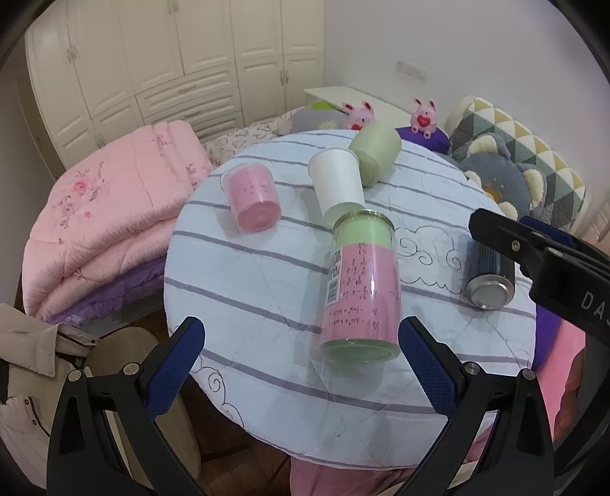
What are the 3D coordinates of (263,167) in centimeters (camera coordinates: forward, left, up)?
(28.4, 4.6, 10.6)

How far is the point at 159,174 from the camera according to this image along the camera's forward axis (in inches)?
28.04

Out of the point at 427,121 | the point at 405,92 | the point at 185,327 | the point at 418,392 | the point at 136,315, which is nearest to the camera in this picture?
the point at 185,327

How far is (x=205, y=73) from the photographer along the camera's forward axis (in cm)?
127.0

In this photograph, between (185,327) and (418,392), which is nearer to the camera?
(185,327)

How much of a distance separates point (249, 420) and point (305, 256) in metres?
0.18

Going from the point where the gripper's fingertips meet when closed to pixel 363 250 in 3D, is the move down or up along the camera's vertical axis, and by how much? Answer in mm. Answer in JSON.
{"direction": "up", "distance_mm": 36}

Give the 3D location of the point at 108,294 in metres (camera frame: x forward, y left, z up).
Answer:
(0.642, 0.705, -0.160)

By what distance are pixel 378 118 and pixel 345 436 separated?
4.475ft

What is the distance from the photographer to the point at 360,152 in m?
0.30

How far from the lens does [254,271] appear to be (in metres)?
0.25

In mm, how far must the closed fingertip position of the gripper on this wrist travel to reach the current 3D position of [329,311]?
51

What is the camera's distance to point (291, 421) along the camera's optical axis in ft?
0.52

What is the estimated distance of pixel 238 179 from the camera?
265 millimetres

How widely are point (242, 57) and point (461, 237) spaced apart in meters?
1.90

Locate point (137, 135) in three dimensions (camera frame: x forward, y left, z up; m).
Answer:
(0.942, 0.885, 0.631)

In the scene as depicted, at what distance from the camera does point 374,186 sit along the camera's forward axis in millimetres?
342

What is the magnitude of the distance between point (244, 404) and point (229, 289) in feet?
0.39

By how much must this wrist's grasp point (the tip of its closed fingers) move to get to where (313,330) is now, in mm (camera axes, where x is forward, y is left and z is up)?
(82, -13, -40)

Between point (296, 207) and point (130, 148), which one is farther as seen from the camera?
point (130, 148)

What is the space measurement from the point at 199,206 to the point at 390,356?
31.1 cm

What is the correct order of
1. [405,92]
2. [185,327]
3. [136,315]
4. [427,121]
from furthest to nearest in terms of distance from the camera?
[405,92], [136,315], [427,121], [185,327]

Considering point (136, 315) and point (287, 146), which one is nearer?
point (287, 146)

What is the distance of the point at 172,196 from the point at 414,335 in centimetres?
74.1

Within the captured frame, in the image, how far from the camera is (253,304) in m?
0.23

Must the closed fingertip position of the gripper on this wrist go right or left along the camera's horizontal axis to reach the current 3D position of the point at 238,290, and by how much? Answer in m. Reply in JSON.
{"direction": "left", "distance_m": 0.064}

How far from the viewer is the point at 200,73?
1.25 metres
